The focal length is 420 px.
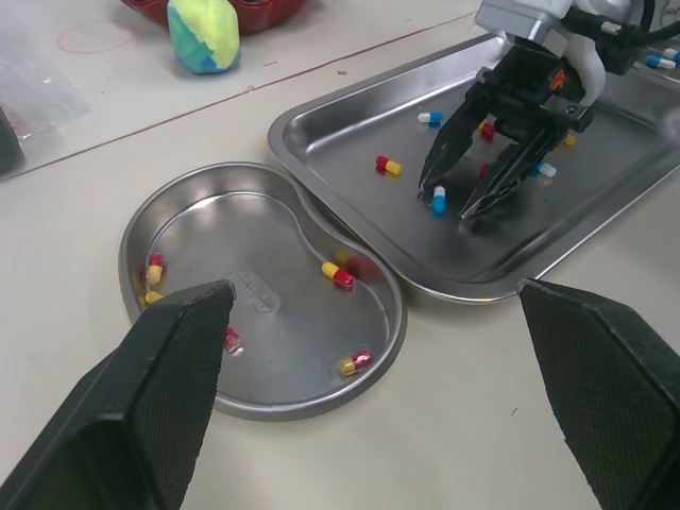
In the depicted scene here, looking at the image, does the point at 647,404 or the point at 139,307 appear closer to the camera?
the point at 647,404

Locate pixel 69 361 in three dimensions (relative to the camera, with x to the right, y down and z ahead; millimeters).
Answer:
(-132, 51, 200)

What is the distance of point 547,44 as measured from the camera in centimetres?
22.1

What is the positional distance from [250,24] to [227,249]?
29.1cm

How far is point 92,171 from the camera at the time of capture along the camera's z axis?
0.987 feet

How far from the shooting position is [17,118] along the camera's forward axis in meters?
0.335

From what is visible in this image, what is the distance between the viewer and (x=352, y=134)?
13.03 inches

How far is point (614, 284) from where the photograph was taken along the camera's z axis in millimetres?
229

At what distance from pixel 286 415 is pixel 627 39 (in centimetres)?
26.6

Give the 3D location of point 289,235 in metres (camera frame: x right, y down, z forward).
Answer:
(-0.033, -0.013, 0.257)

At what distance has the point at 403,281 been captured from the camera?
22.8 centimetres

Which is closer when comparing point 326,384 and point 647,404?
point 647,404

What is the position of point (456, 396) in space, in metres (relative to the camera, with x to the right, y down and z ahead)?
(0.052, 0.064, 0.190)

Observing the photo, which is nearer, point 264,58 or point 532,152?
point 532,152

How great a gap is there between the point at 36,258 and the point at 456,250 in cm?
25.0

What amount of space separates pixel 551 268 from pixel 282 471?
162 mm

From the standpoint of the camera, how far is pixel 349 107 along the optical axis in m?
0.329

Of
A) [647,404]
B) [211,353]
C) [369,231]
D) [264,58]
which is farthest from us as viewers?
[264,58]

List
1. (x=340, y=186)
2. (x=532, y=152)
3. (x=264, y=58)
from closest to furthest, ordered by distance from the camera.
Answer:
(x=532, y=152), (x=340, y=186), (x=264, y=58)

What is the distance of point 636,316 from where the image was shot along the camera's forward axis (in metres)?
0.072

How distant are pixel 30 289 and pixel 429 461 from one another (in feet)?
0.746

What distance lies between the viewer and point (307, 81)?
384 millimetres

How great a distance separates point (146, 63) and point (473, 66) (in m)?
0.318
